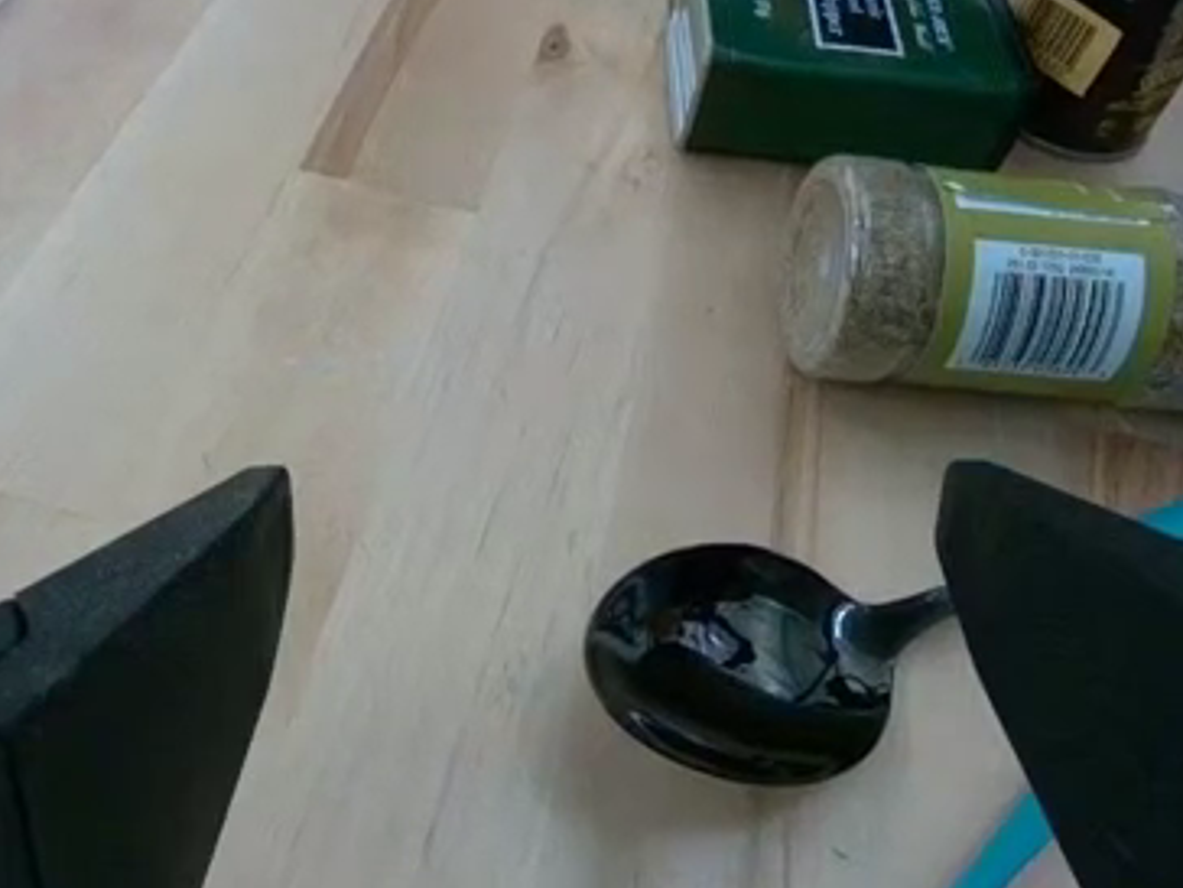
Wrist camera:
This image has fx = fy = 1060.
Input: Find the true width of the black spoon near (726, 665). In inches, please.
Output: 1.5 in
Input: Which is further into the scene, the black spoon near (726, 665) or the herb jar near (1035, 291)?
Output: the herb jar
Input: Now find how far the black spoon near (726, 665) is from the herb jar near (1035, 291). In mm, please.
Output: 94 mm
